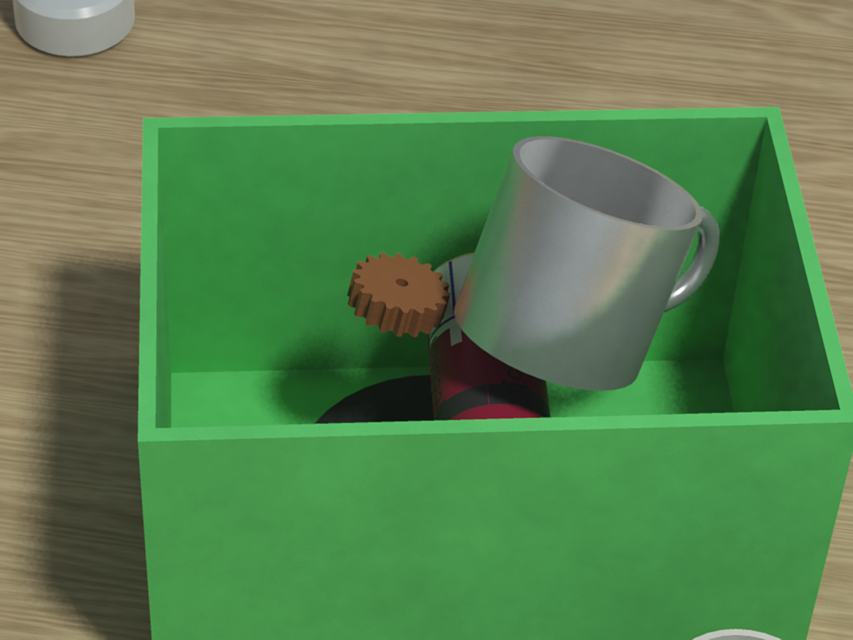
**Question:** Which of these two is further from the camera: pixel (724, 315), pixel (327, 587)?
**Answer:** Probably pixel (724, 315).

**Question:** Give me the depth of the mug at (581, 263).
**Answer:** Somewhere near 104.0cm.

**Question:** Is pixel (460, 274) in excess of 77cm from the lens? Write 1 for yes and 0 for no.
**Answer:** 1

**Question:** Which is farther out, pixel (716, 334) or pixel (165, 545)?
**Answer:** Pixel (716, 334) is the farther one.

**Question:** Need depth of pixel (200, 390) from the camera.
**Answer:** Around 124.7cm.

